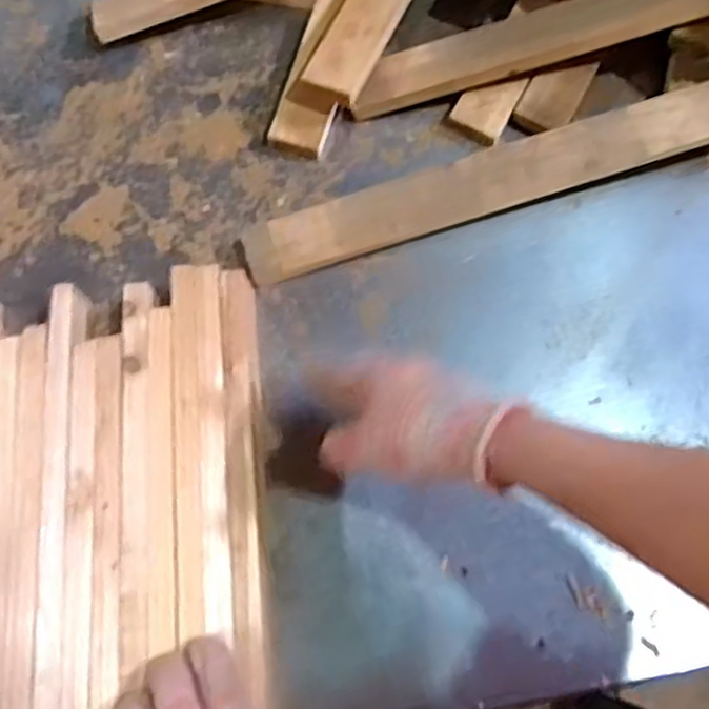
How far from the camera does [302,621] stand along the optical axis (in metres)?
0.591

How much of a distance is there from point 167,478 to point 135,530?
0.042 meters

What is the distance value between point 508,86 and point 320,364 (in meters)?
0.324

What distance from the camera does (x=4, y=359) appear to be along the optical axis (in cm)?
60.1

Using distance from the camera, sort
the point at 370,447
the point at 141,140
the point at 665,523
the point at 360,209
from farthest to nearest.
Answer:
1. the point at 141,140
2. the point at 360,209
3. the point at 370,447
4. the point at 665,523

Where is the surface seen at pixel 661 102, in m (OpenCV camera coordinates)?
(0.273, -0.224, 0.634)

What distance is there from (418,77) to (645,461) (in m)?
0.436

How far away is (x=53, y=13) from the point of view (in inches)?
29.84

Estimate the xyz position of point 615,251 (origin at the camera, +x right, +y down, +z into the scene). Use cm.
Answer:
(24.2, -9.5, 67.5)

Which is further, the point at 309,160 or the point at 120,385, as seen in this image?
the point at 309,160

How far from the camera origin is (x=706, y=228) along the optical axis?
2.229 feet

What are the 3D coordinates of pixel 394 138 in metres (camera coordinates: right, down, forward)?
(0.039, -0.209, 0.706)

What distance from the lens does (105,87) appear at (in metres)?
0.731

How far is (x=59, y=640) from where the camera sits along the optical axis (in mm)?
544

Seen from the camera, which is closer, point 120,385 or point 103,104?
point 120,385

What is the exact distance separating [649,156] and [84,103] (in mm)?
534

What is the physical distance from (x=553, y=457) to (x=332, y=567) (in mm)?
240

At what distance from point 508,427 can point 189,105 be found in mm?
474

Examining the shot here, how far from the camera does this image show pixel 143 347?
60.1 cm

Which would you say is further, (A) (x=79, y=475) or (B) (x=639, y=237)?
(B) (x=639, y=237)

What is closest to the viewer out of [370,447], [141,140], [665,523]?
[665,523]

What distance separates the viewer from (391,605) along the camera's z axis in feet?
1.951

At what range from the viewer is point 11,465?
576 mm
